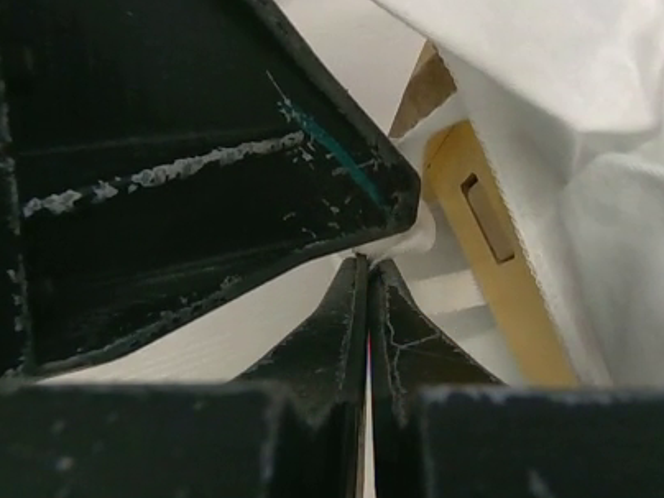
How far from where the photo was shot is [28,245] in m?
0.08

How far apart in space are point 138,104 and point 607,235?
0.06 meters

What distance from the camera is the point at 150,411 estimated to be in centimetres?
3.4

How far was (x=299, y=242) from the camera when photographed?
116 millimetres

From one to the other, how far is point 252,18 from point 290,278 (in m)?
0.13

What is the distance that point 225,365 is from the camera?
0.21 meters

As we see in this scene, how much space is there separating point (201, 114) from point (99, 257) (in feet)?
0.08

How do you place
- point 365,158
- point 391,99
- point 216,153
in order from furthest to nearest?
point 391,99 > point 365,158 > point 216,153

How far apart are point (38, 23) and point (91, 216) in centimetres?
2.5

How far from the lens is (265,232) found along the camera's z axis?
4.31 inches

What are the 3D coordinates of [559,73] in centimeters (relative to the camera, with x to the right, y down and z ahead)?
(3.0, -2.3, 8.1)

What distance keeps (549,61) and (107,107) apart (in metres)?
0.06

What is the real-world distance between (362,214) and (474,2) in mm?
51

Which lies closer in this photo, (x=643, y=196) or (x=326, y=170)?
(x=643, y=196)

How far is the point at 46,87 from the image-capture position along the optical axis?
0.07 m

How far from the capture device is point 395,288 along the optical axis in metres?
0.12

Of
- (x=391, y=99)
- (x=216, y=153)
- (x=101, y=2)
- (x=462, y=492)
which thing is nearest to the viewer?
(x=462, y=492)

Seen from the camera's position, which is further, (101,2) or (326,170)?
(326,170)

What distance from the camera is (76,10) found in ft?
0.24

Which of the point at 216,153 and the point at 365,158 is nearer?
the point at 216,153

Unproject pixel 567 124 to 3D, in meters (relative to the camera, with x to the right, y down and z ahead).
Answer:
(0.031, -0.016, 0.081)

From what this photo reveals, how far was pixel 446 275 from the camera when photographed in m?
0.22

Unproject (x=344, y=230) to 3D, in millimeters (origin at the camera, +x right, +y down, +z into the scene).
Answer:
(3, -4, 122)
